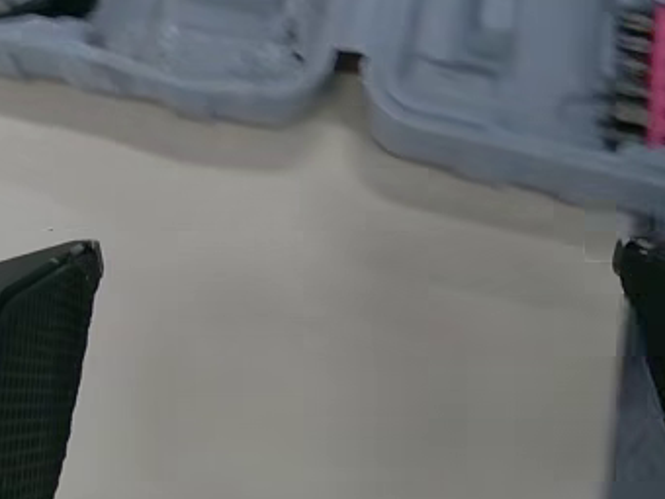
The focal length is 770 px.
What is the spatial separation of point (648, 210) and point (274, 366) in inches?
3.61

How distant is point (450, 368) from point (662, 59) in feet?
0.319

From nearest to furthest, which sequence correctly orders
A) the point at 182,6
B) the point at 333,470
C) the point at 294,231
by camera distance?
the point at 333,470, the point at 294,231, the point at 182,6

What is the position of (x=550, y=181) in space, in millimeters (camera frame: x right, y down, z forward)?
(50, -16, 177)

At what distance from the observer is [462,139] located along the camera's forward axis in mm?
173

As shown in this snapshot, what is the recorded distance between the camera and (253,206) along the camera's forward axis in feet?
0.591

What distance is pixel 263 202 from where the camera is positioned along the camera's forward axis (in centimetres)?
18.1

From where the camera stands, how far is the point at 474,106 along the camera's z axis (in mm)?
185

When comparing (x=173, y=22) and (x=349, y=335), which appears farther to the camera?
(x=173, y=22)

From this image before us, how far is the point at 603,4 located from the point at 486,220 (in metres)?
0.076

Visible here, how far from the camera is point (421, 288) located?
17.2 centimetres

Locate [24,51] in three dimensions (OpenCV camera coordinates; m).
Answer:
(-0.079, -0.050, 0.188)

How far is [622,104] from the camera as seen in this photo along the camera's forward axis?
0.190 meters

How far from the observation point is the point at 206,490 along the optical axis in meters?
0.151

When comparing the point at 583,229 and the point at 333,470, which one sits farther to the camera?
the point at 583,229

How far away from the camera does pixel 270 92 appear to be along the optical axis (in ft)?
0.593

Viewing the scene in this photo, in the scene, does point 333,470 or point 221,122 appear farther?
point 221,122

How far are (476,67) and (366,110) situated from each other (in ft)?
0.098

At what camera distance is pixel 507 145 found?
0.171 m

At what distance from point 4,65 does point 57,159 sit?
3.2cm

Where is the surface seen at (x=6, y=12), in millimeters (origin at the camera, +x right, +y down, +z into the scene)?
(-85, -62, 192)

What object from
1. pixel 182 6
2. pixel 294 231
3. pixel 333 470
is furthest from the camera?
pixel 182 6

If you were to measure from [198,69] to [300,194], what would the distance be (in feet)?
0.142
